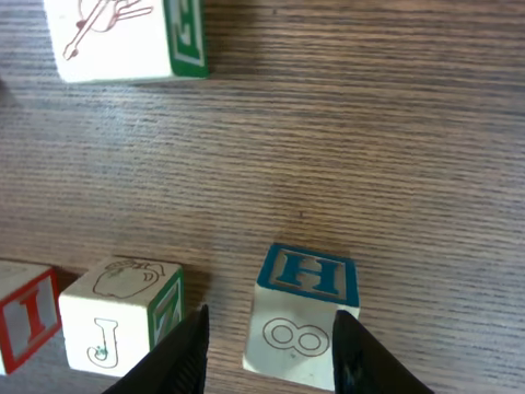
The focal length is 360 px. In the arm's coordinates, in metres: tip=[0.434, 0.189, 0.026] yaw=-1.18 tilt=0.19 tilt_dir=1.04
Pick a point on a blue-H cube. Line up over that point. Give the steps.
Blue-H cube: at (300, 317)
Where the gripper would land: (271, 315)
Gap right in the picture ≈ 0.008 m
Gap up in the picture ≈ 0.000 m
Picture right, in the arm's axes = (cos(yaw), sin(yaw)) = (cos(-1.18), sin(-1.18)) = (0.381, -0.925)
Picture up, in the arm's axes = (-sin(yaw), cos(yaw)) = (0.925, 0.381)
Move = gap right × picture right + gap up × picture up = 0.008 × (0.381, -0.925) + 0.000 × (0.925, 0.381) = (0.003, -0.007) m
Goal = tip + move = (0.434, 0.189) + (0.003, -0.007) = (0.437, 0.182) m
Distance to move = √(0.003² + (-0.007)²) = 0.008 m
Already lined up (within 0.02 m)? 0.008 < 0.02, so yes
